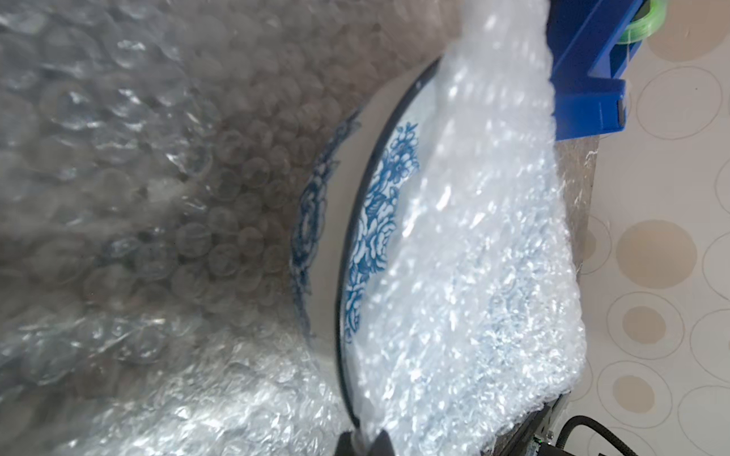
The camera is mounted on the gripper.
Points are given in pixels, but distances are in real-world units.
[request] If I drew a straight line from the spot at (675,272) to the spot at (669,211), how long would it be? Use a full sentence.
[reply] Going straight from the spot at (675,272) to the spot at (669,211) covers 3.6 in.
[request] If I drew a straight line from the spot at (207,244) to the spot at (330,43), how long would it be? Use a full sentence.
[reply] Going straight from the spot at (207,244) to the spot at (330,43) covers 3.1 in.
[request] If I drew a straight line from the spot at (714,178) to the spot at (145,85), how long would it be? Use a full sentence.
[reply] Going straight from the spot at (714,178) to the spot at (145,85) covers 30.0 in.
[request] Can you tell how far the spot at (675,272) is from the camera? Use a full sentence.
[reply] In this image, the depth of the spot at (675,272) is roughly 24.1 in.
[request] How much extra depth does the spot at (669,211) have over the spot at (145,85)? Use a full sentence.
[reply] The spot at (669,211) is more remote from the camera than the spot at (145,85) by 20.7 in.
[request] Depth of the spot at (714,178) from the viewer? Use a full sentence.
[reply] The spot at (714,178) appears at a camera distance of 22.9 in.
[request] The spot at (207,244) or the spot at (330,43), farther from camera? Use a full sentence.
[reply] Comparing the spot at (207,244) with the spot at (330,43), the object at greater depth is the spot at (330,43).
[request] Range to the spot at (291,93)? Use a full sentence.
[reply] Judging by eye, the spot at (291,93) is 4.9 in from the camera.
